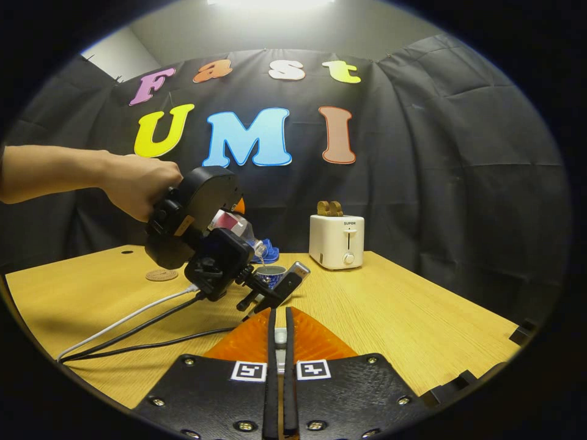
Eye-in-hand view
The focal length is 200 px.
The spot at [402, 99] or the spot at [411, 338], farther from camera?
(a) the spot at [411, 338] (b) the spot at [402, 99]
(b) the spot at [402, 99]

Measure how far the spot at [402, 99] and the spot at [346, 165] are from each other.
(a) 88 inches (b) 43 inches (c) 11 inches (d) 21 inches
(d) 21 inches

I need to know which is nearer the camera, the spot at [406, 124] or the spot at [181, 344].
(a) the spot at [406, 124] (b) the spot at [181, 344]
(b) the spot at [181, 344]

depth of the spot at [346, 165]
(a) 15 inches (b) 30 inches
(b) 30 inches

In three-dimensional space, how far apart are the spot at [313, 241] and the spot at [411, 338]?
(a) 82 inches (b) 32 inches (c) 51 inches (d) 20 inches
(d) 20 inches

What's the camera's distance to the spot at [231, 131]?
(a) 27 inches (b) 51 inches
(a) 27 inches

